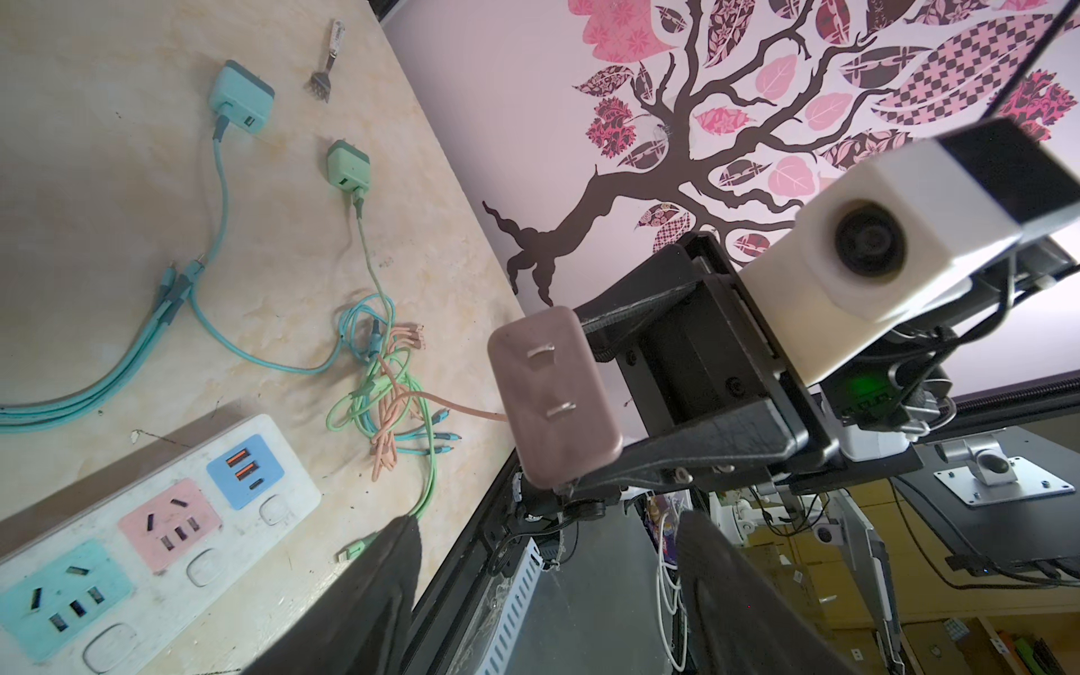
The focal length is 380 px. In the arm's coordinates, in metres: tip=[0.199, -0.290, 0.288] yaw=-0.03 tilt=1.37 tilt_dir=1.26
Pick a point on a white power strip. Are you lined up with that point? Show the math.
White power strip: at (110, 584)
Going straight down, the gripper lands at: (156, 632)
Offset right in the picture ≈ -0.029 m
Offset up in the picture ≈ 0.015 m
Picture right, in the arm's axes = (cos(yaw), sin(yaw)) = (cos(-0.03), sin(-0.03)) = (1.000, -0.030)
Picture up, in the arm's axes = (-sin(yaw), cos(yaw)) = (0.030, 1.000)
Move = offset right * picture right + offset up * picture up = -0.029 * (1.000, -0.030) + 0.015 * (0.030, 1.000) = (-0.029, 0.016) m
Goal = tip + move = (0.199, -0.290) + (-0.029, 0.016) = (0.170, -0.274) m
Distance to move = sqrt((-0.029)^2 + 0.016^2) = 0.033 m
Lined up (within 0.02 m)? 0.033 >= 0.02, so no
